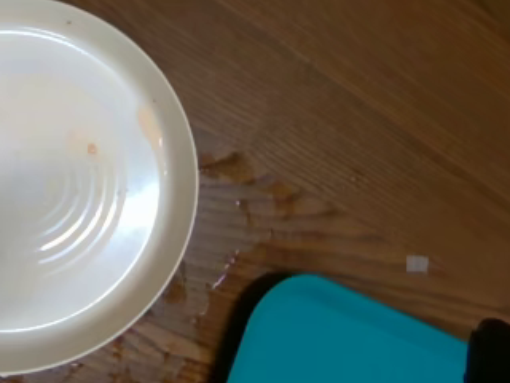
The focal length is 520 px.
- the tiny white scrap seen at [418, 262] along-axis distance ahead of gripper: 27.4 centimetres.
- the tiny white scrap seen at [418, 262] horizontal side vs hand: Right.
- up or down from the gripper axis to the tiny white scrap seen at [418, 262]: Down.
